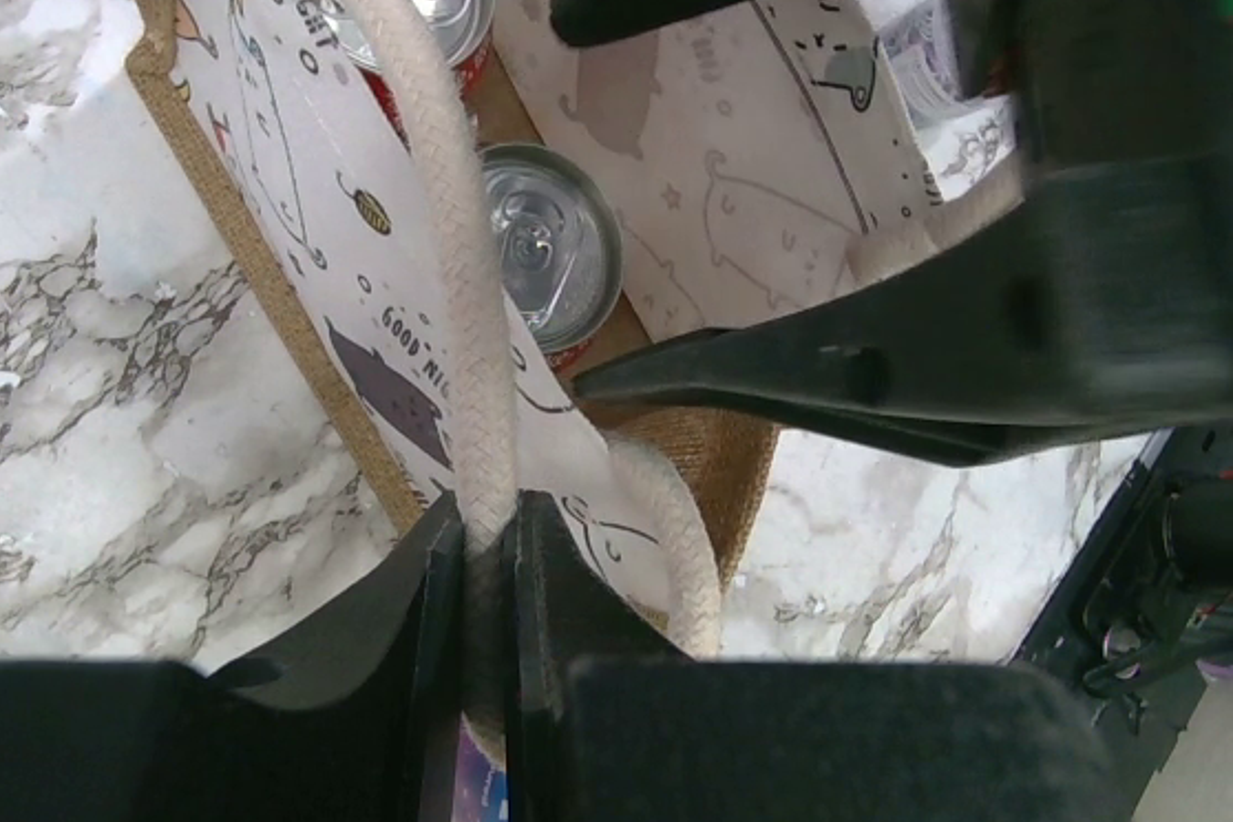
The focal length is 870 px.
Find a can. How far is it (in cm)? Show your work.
Position in the image: (553, 219)
Opposite edges: (540, 148), (581, 353)
Apparent span = √((581 - 540)² + (353 - 148)²) = 209 px
True span ≈ 5.4 cm
Depth = focal length × true span / apparent span = 870 × 5.4 / 209 = 22.5 cm
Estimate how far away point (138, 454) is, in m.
0.283
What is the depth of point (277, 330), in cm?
30.1
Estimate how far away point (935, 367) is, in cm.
9.9
